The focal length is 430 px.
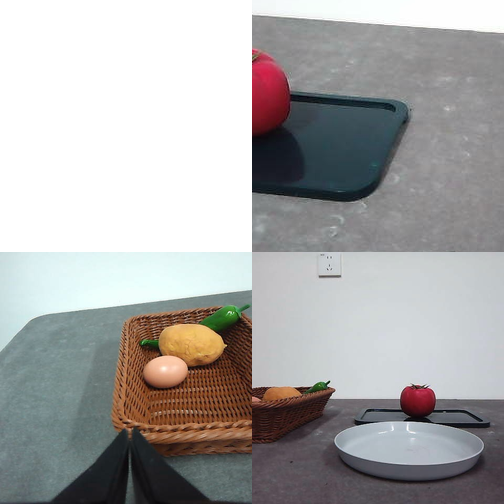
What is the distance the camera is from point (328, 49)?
2.049 ft

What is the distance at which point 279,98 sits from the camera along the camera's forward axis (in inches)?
15.37

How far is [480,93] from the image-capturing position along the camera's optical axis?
19.24 inches

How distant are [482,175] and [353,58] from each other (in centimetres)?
29.8

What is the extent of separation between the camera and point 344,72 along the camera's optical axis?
21.76 inches

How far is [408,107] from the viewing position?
18.29 inches

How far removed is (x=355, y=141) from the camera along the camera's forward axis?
1.302ft

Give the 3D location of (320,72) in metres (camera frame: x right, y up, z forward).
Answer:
(-0.068, 0.064, 0.551)

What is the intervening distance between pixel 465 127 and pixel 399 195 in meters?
0.125

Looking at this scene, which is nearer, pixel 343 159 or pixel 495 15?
pixel 343 159

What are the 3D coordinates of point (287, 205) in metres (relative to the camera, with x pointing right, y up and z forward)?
(-0.067, -0.059, 0.331)

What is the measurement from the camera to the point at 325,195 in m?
0.333

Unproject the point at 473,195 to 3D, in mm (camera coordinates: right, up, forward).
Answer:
(73, -54, 328)

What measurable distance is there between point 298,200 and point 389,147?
9.1 centimetres

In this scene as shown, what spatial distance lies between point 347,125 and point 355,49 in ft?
0.732

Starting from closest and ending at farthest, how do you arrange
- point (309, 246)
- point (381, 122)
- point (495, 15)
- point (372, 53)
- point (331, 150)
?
point (309, 246) → point (331, 150) → point (381, 122) → point (372, 53) → point (495, 15)

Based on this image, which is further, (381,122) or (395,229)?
(381,122)

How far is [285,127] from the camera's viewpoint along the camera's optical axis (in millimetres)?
425

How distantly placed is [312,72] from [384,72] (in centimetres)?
8.8

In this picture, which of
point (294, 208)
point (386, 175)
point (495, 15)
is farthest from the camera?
point (495, 15)

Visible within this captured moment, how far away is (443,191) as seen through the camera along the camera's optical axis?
0.335 metres

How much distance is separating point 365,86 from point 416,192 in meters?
0.207

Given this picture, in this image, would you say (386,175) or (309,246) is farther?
(386,175)
